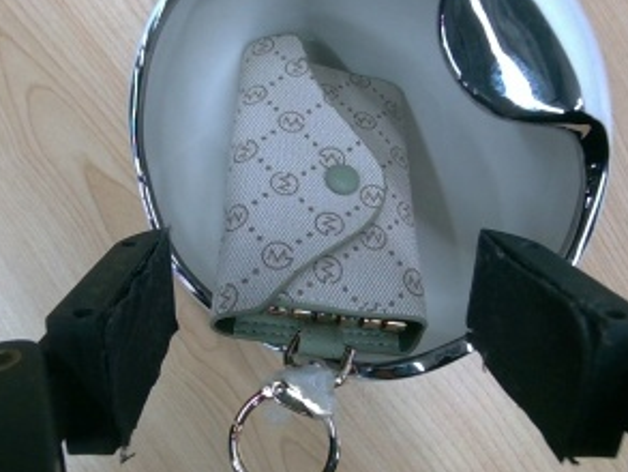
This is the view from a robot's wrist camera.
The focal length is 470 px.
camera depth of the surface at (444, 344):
5 inches.
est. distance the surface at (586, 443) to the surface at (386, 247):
3 inches.
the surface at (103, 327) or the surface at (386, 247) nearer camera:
The surface at (103, 327).
